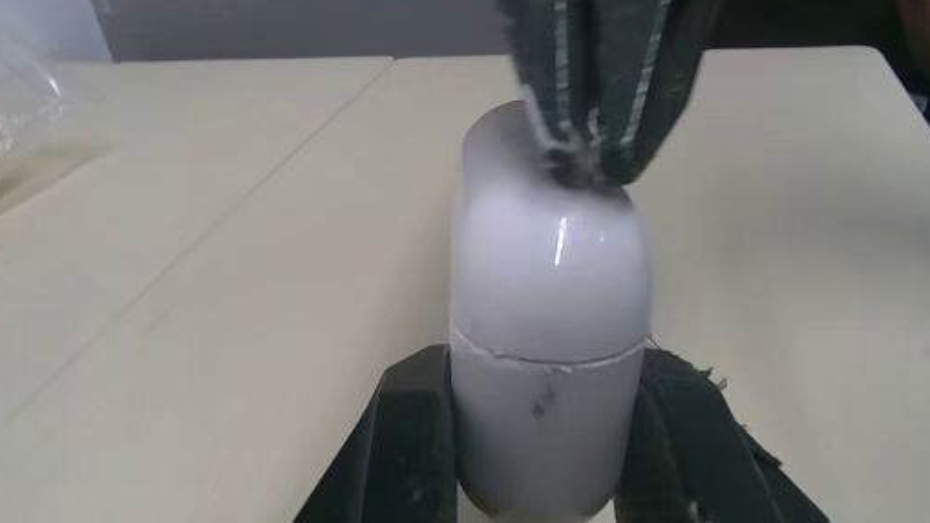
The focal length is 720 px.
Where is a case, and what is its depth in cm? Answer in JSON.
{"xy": [545, 359], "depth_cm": 6.7}
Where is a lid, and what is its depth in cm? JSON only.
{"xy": [549, 258], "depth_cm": 6.6}
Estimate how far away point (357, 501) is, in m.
0.064
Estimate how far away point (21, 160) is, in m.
0.462
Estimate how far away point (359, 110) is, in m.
0.516
